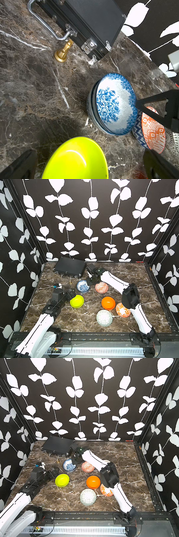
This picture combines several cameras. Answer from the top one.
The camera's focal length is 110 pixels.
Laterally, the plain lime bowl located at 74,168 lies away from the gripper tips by 2.7 cm left.
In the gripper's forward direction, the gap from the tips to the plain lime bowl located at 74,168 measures 6.0 cm.
